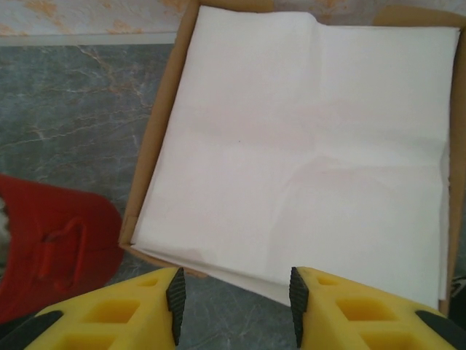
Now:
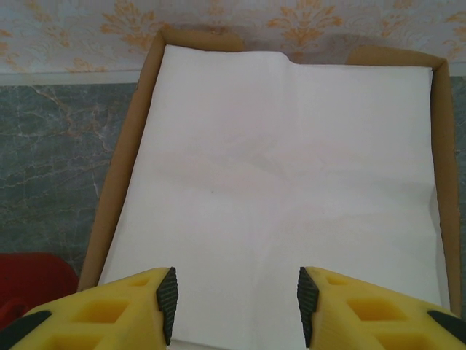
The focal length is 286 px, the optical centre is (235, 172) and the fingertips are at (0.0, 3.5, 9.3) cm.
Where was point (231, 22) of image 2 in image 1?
out of view
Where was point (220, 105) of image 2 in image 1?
[249, 64]
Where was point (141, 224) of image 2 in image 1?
[175, 171]
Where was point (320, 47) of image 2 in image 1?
[349, 9]
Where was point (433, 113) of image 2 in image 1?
[455, 73]
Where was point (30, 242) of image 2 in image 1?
[80, 183]
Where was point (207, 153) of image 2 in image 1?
[235, 109]
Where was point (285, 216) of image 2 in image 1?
[303, 167]
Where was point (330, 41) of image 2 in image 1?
[360, 3]
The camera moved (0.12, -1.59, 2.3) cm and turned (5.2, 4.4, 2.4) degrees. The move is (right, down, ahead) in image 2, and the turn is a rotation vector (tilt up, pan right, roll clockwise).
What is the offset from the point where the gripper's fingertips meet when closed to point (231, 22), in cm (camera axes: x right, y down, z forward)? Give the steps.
Match in image 1: out of view, so can't triangulate
Estimated depth: about 23.3 cm
Right of the camera = (x - centre x) * depth / focal length = (231 - 235) * 23.3 / 286 = -0.3 cm
Down from the camera = (y - centre y) * depth / focal length = (22 - 172) * 23.3 / 286 = -12.2 cm
From the fingertips = (right, down, depth) - fingertips = (-0.3, -12.2, 23.3) - (0.0, 3.5, 9.3) = (-0.3, -15.7, 14.0) cm
Would the fingertips close on that exact spot? no
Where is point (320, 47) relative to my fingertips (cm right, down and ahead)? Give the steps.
Match in image 1: (349, 9)
Lens distortion: small
Without the rotation = (349, 9) rotated by (-5.2, -4.4, -2.4) degrees = (314, 42)
Shift in x = 314 - 320 = -6 px, too small to triangulate
Estimated depth: about 25.6 cm
Right of the camera = (x - centre x) * depth / focal length = (320 - 235) * 25.6 / 286 = 7.6 cm
Down from the camera = (y - centre y) * depth / focal length = (47 - 172) * 25.6 / 286 = -11.2 cm
From the fingertips = (right, down, depth) - fingertips = (7.6, -11.2, 25.6) - (0.0, 3.5, 9.3) = (7.6, -14.7, 16.3) cm
Would the fingertips close on that exact spot? no
